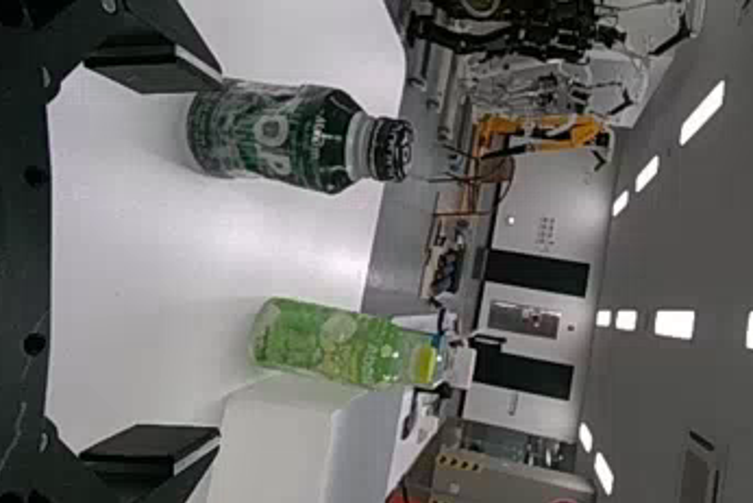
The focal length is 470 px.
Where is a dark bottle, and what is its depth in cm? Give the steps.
Position in the image: (294, 136)
Endpoints: (190, 118), (410, 153)
Apparent size = sqrt((410 - 190)**2 + (153 - 118)**2) = 223 px
True size ~ 13.3 cm
Distance from the camera = focal length * true size / apparent size = 470 * 13.3 / 223 = 28.0 cm
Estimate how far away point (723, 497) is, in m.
3.50
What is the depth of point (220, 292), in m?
0.35
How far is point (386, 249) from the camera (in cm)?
388.2
